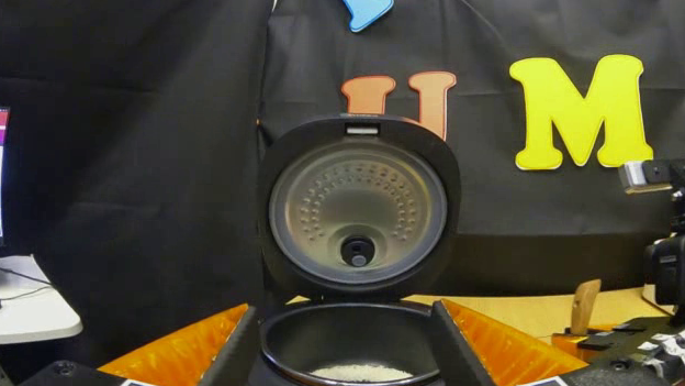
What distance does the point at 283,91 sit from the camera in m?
0.993

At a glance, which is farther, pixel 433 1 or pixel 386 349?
pixel 433 1

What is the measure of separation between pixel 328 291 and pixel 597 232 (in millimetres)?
612

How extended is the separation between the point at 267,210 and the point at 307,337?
17.1 cm

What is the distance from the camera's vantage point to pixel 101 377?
6.8 cm

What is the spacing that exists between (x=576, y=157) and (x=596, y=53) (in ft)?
0.922

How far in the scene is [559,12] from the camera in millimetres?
613

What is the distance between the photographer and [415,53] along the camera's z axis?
82.1 cm

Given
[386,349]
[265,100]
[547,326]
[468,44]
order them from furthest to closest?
[265,100], [468,44], [547,326], [386,349]

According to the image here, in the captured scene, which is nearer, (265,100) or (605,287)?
(605,287)

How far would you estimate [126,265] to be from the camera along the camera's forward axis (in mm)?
793

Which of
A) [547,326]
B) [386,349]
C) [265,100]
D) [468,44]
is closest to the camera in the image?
[386,349]

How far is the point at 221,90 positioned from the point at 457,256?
0.821 metres

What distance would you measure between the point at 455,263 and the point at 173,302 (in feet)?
2.483

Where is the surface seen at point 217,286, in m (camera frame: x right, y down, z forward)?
(-0.362, 0.315, 0.952)

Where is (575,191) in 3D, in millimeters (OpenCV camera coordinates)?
(505, 9, 643)

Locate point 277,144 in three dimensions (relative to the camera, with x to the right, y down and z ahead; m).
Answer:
(-0.063, -0.052, 0.331)

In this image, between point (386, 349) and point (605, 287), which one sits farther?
point (605, 287)

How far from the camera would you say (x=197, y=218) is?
3.008 feet

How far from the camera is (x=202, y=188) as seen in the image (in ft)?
3.036

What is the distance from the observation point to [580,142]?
62.9 cm

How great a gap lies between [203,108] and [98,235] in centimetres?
49.9

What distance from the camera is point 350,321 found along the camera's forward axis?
1.272 ft
